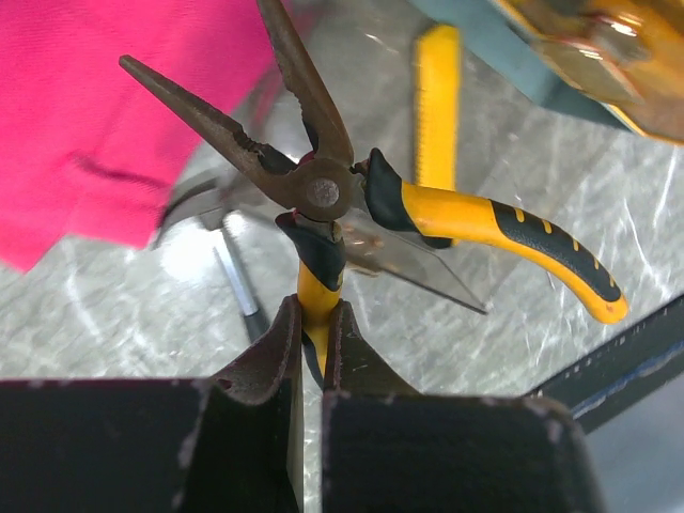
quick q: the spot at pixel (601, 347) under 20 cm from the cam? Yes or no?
No
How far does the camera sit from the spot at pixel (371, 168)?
11.2 cm
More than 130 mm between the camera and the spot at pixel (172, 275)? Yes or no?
Yes
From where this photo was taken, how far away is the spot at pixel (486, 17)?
22.1 cm
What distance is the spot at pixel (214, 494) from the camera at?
3.7 cm
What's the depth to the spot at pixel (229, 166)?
23.0 cm
